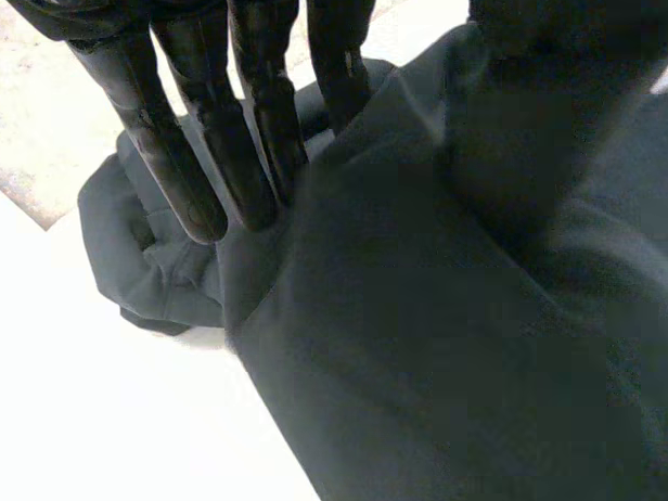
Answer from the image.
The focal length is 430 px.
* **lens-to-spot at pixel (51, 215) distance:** 73 centimeters
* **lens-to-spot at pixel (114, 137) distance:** 70 centimeters
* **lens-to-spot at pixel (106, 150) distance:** 71 centimeters
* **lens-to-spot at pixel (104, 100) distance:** 67 centimeters
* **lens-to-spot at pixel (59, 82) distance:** 64 centimeters
